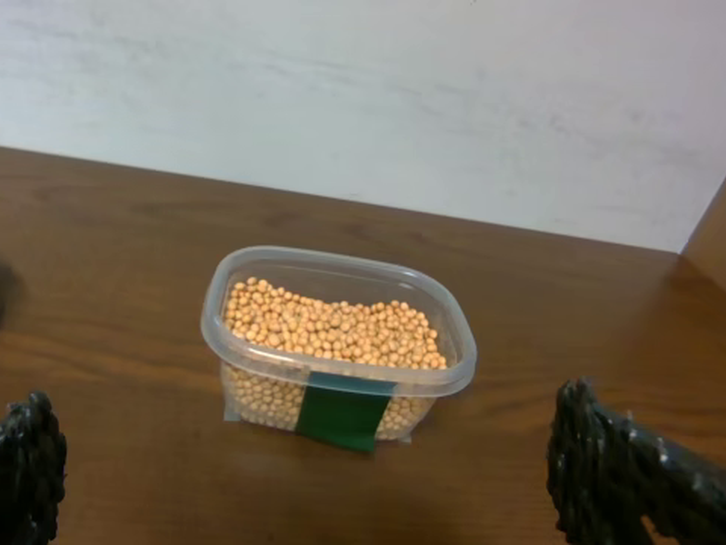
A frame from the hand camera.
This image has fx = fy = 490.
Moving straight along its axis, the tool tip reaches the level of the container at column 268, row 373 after 13.5 centimeters.
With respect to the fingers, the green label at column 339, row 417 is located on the right.
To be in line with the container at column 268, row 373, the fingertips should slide 1.5 centimeters left.
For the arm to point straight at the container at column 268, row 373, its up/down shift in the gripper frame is 8.2 centimeters down.
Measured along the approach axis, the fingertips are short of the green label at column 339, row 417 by 14.7 centimeters.
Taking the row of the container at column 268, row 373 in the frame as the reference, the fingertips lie below it.
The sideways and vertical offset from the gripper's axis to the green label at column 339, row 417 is 2.4 centimeters right and 12.0 centimeters down.
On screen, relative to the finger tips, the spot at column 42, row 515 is lower.
